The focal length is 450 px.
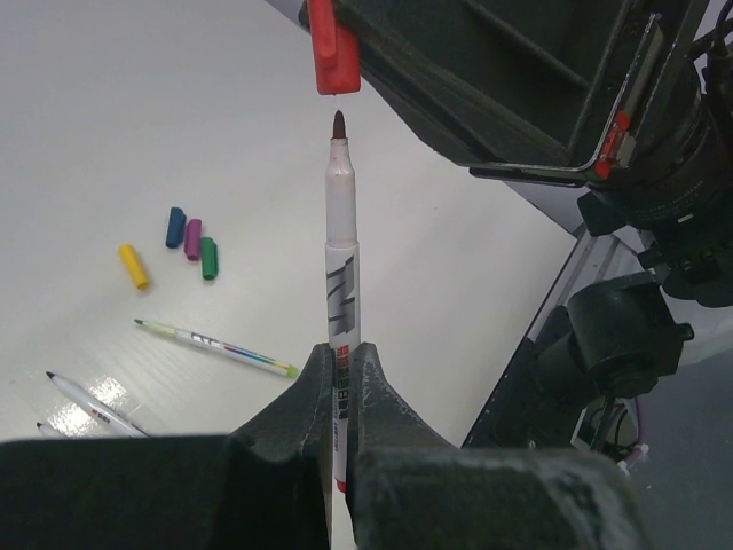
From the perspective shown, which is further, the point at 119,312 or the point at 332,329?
the point at 119,312

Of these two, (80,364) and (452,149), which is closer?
(452,149)

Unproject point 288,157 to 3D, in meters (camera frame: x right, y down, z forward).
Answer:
(-0.097, -0.140, 0.515)

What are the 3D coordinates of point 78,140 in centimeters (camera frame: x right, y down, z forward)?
(-29.0, -13.6, 43.4)

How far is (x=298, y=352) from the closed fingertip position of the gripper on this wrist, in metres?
0.247

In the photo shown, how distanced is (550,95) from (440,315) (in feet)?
1.122

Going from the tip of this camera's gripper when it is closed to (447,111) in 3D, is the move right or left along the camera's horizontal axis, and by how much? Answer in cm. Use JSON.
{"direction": "right", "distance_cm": 3.0}

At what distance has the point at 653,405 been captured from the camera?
480 millimetres

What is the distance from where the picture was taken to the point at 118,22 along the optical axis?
55.3 cm

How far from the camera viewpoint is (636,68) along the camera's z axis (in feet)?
0.413

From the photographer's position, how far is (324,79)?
10.6 cm

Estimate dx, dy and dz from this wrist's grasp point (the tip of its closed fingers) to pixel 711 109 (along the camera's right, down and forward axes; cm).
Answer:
(15.4, -9.7, 4.1)

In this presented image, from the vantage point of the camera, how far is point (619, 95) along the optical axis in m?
0.127

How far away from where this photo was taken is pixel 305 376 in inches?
4.41

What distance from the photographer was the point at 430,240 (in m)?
0.514

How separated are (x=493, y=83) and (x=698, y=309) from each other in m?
0.299

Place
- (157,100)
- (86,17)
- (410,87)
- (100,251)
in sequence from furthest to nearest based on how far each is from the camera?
(86,17), (157,100), (100,251), (410,87)

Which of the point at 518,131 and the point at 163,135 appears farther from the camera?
the point at 163,135

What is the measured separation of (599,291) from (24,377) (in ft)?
1.431

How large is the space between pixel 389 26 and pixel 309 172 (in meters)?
0.422

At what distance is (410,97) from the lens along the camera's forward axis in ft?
0.418

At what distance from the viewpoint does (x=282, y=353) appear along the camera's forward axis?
38.0 centimetres

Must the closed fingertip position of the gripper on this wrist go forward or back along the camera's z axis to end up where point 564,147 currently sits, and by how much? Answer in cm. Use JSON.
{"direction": "back", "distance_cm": 2.1}

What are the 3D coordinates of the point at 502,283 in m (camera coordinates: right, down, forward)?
(0.150, 0.005, 0.514)

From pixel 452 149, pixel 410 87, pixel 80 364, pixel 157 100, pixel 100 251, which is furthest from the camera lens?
pixel 157 100

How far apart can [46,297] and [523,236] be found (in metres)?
0.511

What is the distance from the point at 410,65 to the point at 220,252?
343mm
